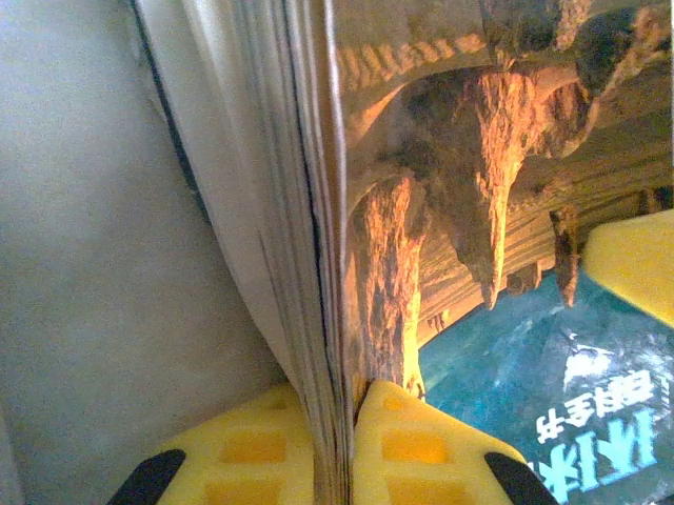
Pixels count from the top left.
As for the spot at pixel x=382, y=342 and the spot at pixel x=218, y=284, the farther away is the spot at pixel x=382, y=342.
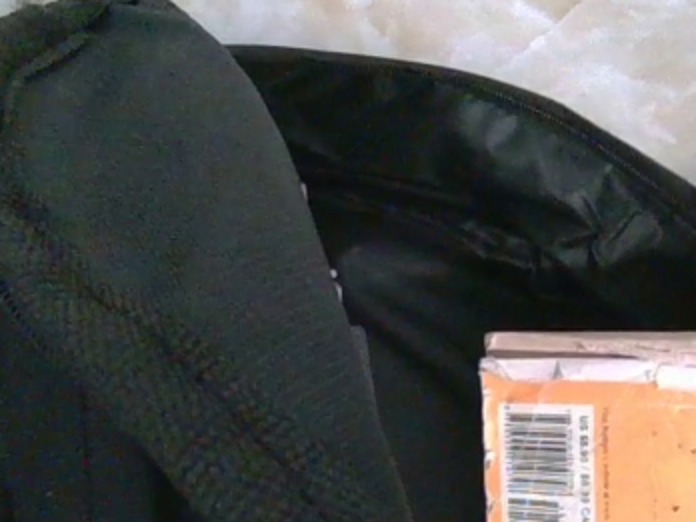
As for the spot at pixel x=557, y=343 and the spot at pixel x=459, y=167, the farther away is the spot at pixel x=459, y=167.
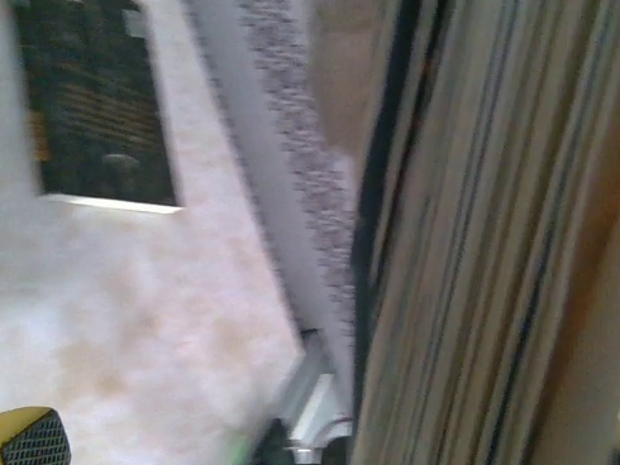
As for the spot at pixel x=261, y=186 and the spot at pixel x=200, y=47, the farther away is the spot at pixel x=261, y=186.
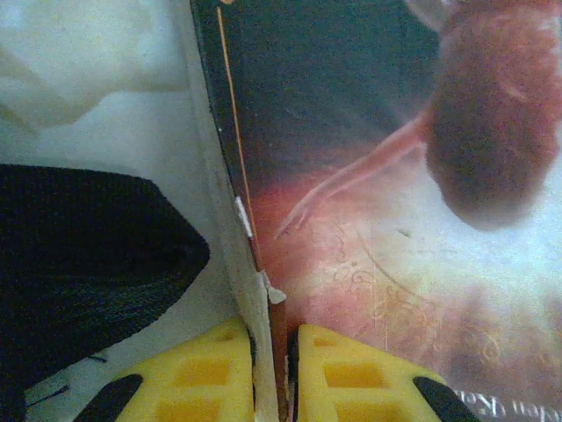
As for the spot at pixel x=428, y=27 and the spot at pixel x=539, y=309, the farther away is the spot at pixel x=539, y=309.
